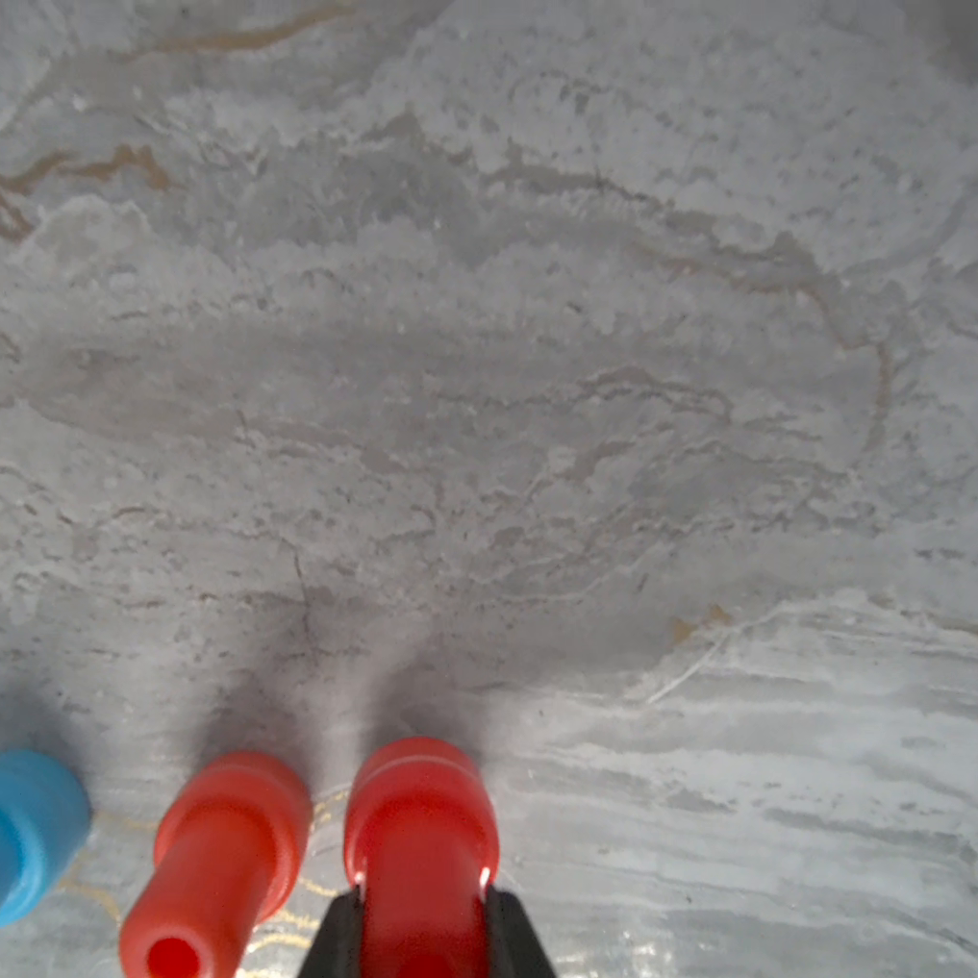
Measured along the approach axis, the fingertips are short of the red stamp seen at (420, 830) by 0.3in.
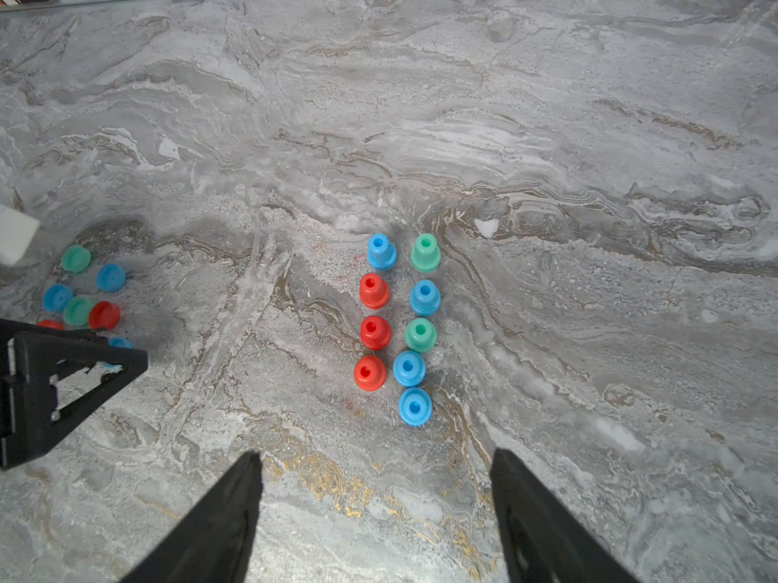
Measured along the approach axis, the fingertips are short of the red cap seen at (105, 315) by 8.0in.
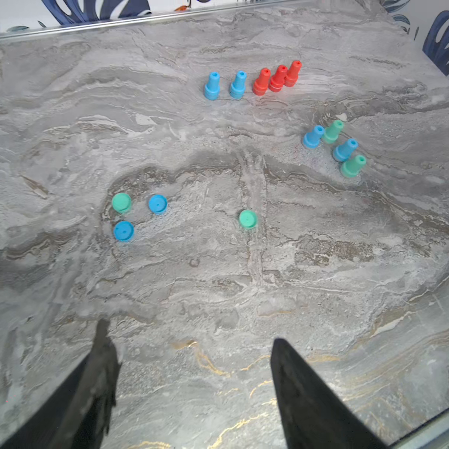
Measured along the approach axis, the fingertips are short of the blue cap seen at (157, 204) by 10.2in.
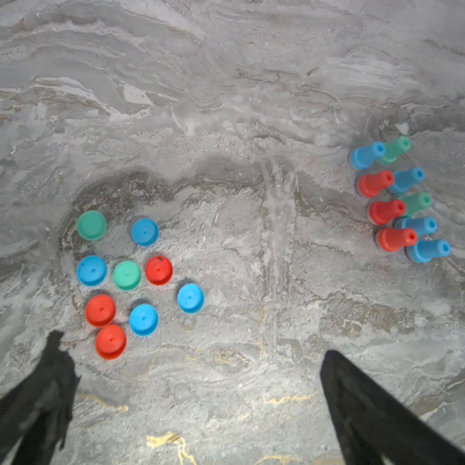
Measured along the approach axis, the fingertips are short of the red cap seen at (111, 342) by 3.9in.
